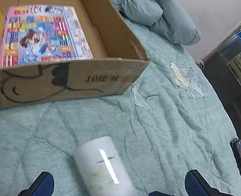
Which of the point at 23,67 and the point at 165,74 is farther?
the point at 165,74

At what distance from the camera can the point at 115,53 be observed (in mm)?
294

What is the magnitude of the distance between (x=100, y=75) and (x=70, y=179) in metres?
0.13

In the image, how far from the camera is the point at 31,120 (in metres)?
0.17

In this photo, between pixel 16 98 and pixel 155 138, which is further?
pixel 155 138

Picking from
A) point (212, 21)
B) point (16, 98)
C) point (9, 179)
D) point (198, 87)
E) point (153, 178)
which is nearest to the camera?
point (9, 179)

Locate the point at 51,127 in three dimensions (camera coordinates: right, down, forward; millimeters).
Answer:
(-87, 34, 184)

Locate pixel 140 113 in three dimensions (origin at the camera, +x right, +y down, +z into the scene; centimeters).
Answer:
(3.4, 2.6, 27.2)

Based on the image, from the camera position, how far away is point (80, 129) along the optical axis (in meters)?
0.20

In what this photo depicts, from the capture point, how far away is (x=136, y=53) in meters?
0.25

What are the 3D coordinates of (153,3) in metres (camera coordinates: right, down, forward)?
(0.112, -0.330, 0.472)

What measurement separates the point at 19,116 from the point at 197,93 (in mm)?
458

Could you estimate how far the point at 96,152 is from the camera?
162 mm

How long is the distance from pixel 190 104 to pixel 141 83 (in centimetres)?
15.4

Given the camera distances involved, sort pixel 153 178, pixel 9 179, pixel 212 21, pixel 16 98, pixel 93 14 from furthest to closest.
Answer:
pixel 212 21
pixel 93 14
pixel 153 178
pixel 16 98
pixel 9 179

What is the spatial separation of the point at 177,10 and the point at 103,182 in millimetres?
569

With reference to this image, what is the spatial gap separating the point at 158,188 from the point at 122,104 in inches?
5.83

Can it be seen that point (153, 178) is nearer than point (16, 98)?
No

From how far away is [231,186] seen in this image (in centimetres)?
29.7

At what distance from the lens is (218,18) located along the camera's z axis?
1.62 metres

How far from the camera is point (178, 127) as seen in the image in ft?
0.99

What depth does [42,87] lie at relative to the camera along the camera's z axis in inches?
6.46

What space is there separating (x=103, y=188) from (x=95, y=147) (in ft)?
0.15
